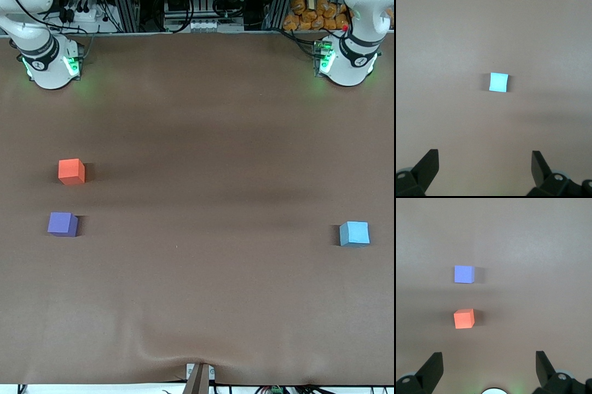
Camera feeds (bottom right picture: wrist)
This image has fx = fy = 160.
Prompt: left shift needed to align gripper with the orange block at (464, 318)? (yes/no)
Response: yes

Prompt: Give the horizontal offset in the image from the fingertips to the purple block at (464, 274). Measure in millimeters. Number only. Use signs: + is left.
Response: 110

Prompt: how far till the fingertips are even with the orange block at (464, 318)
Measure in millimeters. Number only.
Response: 424

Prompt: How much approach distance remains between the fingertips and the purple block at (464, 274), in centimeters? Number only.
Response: 40.6

